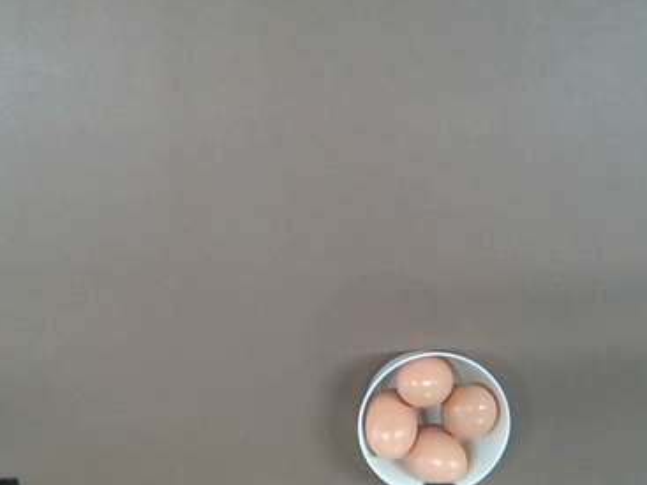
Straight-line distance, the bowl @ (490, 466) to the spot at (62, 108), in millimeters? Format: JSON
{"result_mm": 438}
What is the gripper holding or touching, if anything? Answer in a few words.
Nothing that can be seen.
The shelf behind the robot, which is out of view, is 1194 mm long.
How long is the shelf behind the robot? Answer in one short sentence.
The shelf behind the robot is 1194 mm long.
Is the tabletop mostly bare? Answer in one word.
Yes
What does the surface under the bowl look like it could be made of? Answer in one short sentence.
It looks like a smooth, hard material, perhaps laminate.
